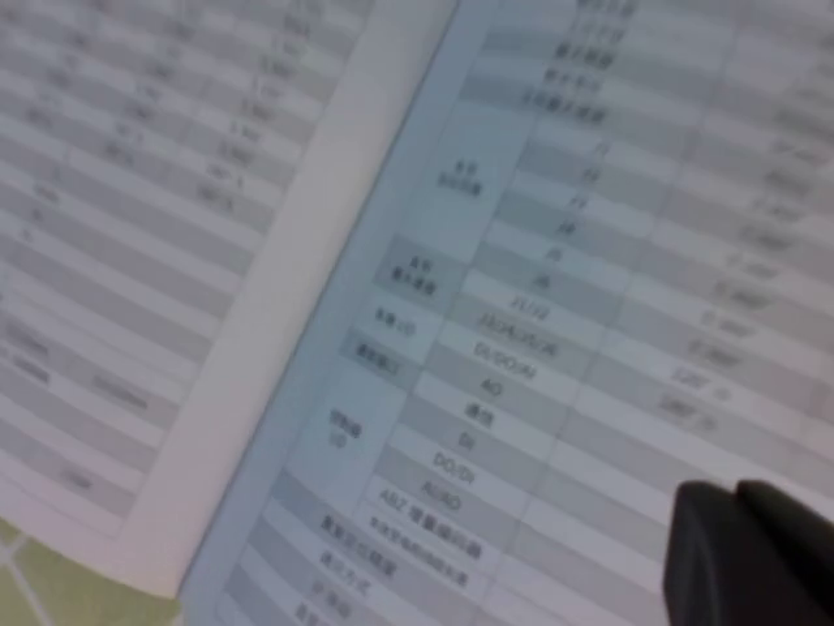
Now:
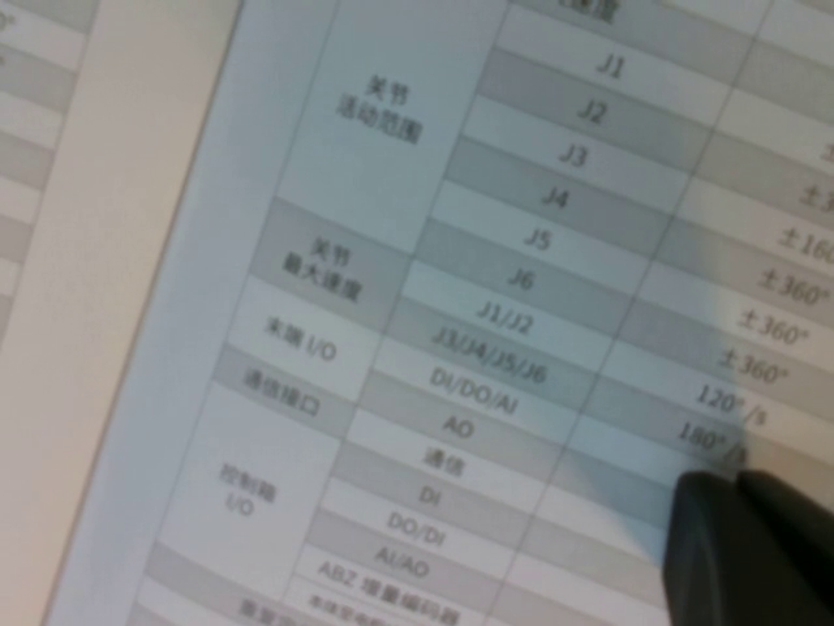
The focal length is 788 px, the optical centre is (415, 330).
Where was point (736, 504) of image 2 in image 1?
on the gripper
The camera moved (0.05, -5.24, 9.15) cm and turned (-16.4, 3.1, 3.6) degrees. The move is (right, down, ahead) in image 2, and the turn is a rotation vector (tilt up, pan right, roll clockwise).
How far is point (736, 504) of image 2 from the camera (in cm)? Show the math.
In image 1: it moves with the camera, so can't triangulate
Depth by eye ≈ 10.6 cm
